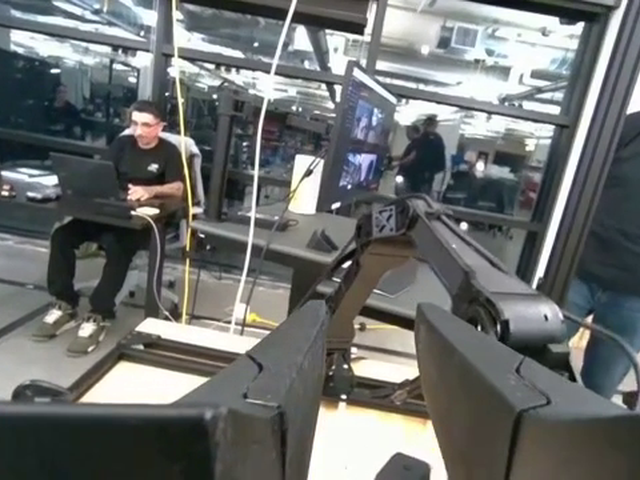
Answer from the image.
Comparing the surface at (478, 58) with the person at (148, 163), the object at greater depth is the surface at (478, 58).
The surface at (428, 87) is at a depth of 3.41 m.
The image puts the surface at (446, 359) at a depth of 0.08 m.
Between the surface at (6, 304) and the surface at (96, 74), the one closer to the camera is the surface at (6, 304).
